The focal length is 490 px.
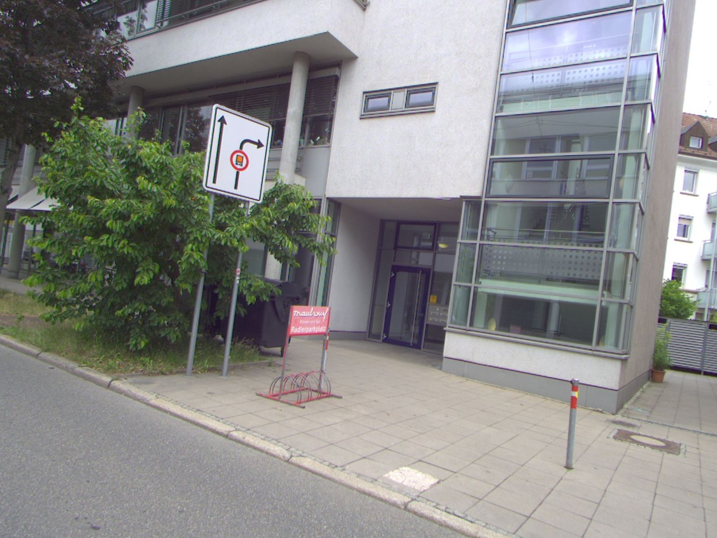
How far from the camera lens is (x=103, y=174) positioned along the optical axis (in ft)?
23.6

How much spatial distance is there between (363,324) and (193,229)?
849cm

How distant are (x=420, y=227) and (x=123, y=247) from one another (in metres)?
9.49

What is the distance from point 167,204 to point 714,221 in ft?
122

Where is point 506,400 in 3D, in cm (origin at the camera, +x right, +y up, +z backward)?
(257, -220, -837)

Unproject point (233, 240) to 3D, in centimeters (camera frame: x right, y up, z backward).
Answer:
(-173, 37, -694)

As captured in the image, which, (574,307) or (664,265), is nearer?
(574,307)

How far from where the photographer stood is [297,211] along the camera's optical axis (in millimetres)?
8053

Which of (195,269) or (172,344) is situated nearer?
(195,269)

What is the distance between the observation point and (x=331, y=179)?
1276 centimetres

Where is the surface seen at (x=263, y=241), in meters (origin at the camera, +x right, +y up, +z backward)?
(-1.64, 0.46, -8.66)

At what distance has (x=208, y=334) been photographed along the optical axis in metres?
9.47

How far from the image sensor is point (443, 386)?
8877mm

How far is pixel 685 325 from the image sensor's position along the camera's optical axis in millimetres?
21339

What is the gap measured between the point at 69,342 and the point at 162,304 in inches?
69.5

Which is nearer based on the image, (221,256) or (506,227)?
(221,256)

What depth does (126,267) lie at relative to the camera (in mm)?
7107

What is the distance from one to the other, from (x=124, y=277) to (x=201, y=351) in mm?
1978

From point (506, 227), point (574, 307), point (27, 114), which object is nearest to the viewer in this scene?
point (574, 307)

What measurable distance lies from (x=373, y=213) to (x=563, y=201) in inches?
233

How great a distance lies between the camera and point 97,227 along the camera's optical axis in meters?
7.18

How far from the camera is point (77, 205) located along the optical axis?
25.1 ft

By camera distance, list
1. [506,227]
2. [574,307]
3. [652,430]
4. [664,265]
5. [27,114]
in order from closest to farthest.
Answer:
[652,430]
[574,307]
[506,227]
[27,114]
[664,265]
